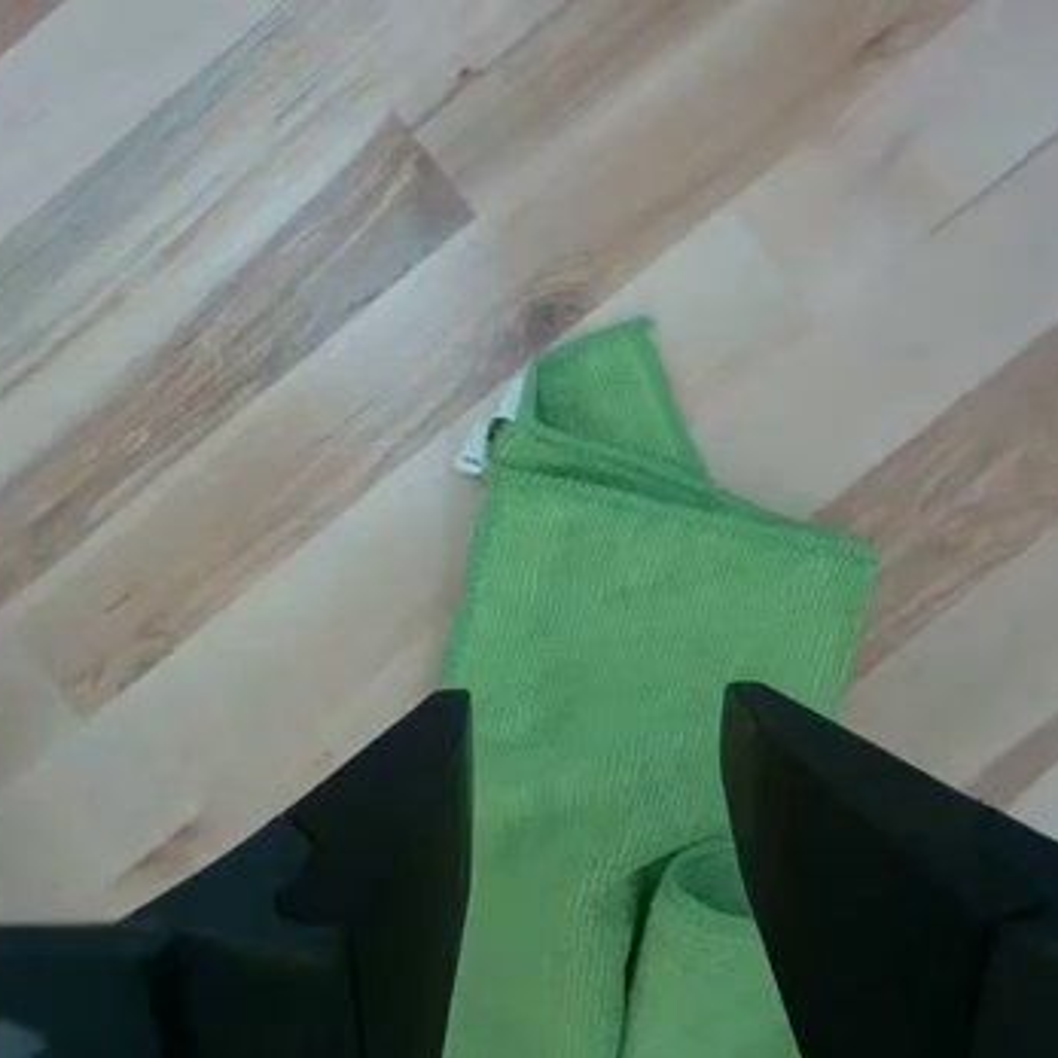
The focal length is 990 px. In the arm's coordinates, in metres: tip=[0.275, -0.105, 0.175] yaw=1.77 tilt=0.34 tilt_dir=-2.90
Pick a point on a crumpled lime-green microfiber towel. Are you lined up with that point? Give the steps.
Crumpled lime-green microfiber towel: pixel (629, 672)
Where the gripper would land: (549, 619)
Offset right in the picture: about 0.023 m
Offset up in the picture: about -0.015 m
Picture right, in the arm's axes = (cos(yaw), sin(yaw)) = (cos(1.77), sin(1.77)) = (-0.198, 0.980)
Picture up, in the arm's axes = (-sin(yaw), cos(yaw)) = (-0.980, -0.198)
Move = offset right * picture right + offset up * picture up = 0.023 * (-0.198, 0.980) + (-0.015) * (-0.980, -0.198) = (0.010, 0.026) m
Goal = tip + move = (0.275, -0.105) + (0.010, 0.026) = (0.285, -0.079) m
Length of the move = sqrt(0.010^2 + 0.026^2) = 0.028 m
Lined up (within 0.02 m)? 0.028 >= 0.02, so no
